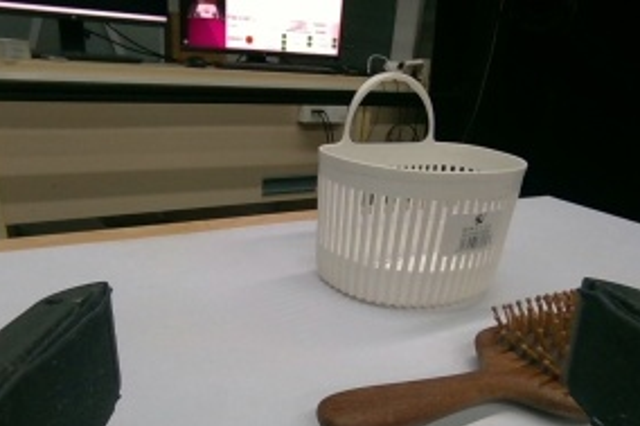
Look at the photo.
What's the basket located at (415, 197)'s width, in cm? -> 13.9 cm
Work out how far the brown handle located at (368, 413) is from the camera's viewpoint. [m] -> 0.221 m
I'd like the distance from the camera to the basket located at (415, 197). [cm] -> 31.4 cm
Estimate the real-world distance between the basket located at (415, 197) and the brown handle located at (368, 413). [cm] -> 15.2 cm
